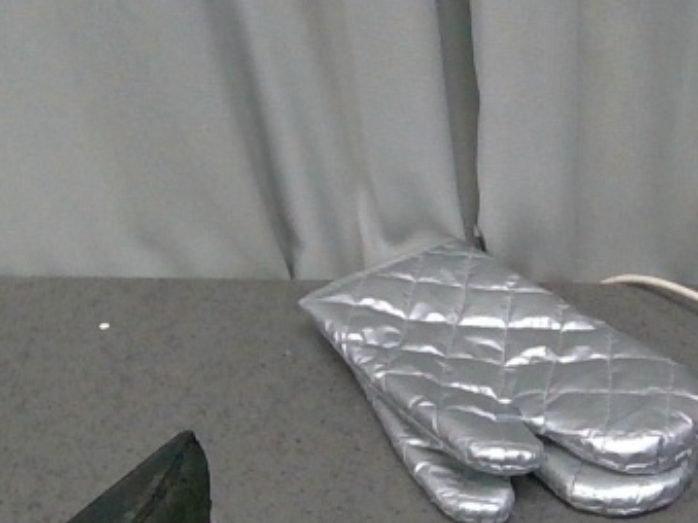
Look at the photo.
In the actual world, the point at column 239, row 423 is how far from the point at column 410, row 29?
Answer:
282 millimetres
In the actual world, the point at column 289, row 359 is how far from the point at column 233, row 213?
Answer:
136 millimetres
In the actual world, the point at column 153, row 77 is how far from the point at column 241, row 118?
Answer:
66 millimetres
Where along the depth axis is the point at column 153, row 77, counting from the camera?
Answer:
607 millimetres
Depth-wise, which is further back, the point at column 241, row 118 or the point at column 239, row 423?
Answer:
The point at column 241, row 118
